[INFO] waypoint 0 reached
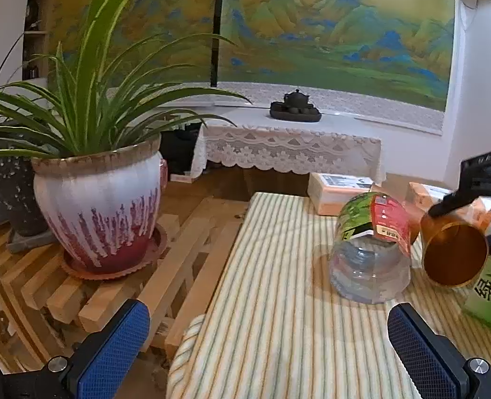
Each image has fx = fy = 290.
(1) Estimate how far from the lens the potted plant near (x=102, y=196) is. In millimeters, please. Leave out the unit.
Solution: 249
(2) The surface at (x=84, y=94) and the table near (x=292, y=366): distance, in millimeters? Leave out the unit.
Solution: 270
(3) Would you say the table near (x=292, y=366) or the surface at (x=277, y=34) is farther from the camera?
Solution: surface at (x=277, y=34)
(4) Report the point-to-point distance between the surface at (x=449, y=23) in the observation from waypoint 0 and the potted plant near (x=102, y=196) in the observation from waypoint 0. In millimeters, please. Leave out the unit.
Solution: 2052
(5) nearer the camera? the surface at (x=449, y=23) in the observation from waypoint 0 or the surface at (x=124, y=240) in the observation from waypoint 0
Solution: surface at (x=124, y=240) in the observation from waypoint 0
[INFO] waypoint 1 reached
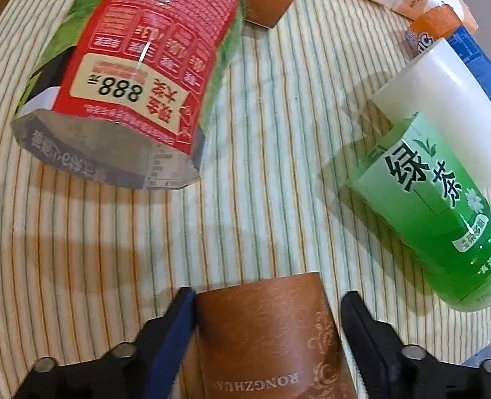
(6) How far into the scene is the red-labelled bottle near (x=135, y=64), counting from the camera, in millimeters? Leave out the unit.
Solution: 74
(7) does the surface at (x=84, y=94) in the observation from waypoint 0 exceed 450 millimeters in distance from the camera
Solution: No.
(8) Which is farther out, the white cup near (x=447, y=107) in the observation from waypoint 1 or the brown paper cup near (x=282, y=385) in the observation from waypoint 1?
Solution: white cup
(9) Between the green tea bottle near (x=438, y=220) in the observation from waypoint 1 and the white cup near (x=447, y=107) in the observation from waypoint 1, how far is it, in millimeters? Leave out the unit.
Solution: 70
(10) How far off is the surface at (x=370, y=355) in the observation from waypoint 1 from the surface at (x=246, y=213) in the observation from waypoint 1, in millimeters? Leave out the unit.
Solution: 95
